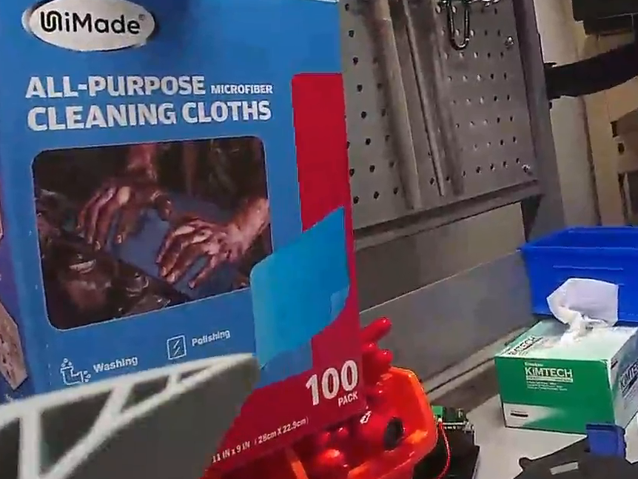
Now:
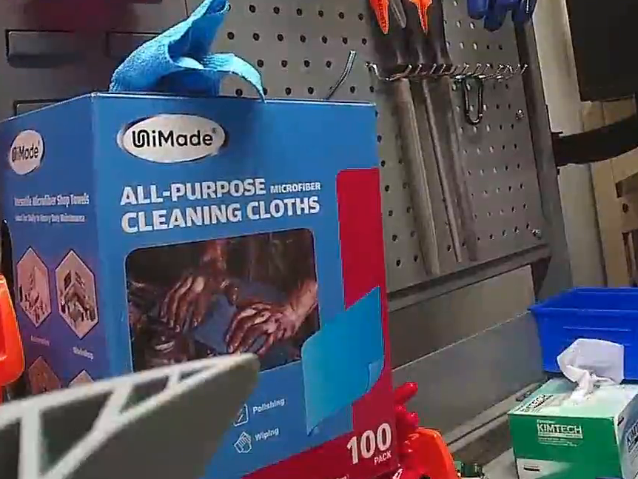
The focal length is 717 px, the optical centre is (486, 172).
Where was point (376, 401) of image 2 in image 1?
[339, 336]
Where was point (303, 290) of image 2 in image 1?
[251, 208]
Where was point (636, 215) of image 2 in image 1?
[633, 155]
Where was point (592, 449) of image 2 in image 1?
[583, 394]
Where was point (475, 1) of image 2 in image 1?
out of view
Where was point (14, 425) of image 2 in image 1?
on the gripper
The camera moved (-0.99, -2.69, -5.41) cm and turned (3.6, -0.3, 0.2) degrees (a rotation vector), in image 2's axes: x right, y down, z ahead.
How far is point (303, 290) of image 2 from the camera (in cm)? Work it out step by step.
Same point in image 1: (251, 208)
Lens distortion: small
Without the rotation = (251, 208) rotated by (-3.6, 0.3, -0.2) degrees = (254, 254)
Shift in x = 254 - 303 = -49 px
Pixels from centre = 254 - 486 = -232 px
Depth = (focal length * move right - pixels from centre * move ahead) / shift = (717 * (-0.99) - (-232) * (-5.41)) / (-49) = (-709.83 - 1255.12) / (-49) = -1964.95 / (-49) = 40.1 cm
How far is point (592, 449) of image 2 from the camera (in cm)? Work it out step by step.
Same point in image 1: (583, 394)
Lens distortion: small
Without the rotation = (583, 394) rotated by (-3.6, 0.3, -0.2) degrees = (590, 444)
Shift in y = 444 - 449 = -5 px, too small to triangulate
Estimated depth ~ 69.8 cm
